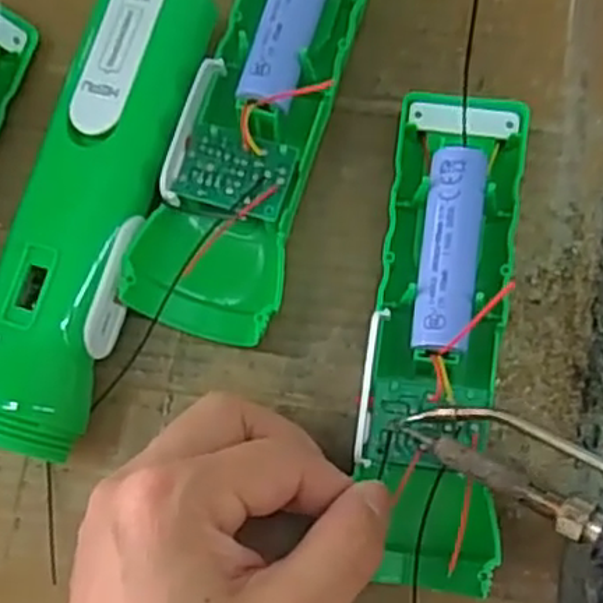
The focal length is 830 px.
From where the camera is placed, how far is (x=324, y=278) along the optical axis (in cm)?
29.4

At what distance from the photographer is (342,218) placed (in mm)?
297

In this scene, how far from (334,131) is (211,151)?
48 millimetres

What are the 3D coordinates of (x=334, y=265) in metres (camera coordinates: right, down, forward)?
(0.011, -0.011, 0.295)

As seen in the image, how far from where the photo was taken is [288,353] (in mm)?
289

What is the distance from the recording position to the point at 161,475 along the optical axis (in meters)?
0.206

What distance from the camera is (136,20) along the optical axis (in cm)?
28.0

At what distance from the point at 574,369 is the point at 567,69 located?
10.2 centimetres

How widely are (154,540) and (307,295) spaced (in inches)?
4.66

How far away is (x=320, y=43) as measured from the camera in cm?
29.4

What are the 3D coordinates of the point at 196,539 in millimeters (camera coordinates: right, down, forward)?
(-26, 58, 198)

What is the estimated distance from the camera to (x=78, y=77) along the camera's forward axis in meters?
0.283

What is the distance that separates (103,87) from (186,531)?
0.493 feet

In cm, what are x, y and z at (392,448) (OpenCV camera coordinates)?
(2.8, 4.6, 25.5)

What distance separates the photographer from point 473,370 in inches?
10.22

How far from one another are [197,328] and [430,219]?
0.083m

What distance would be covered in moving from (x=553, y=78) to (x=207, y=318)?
144mm

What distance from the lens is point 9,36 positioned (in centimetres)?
30.6
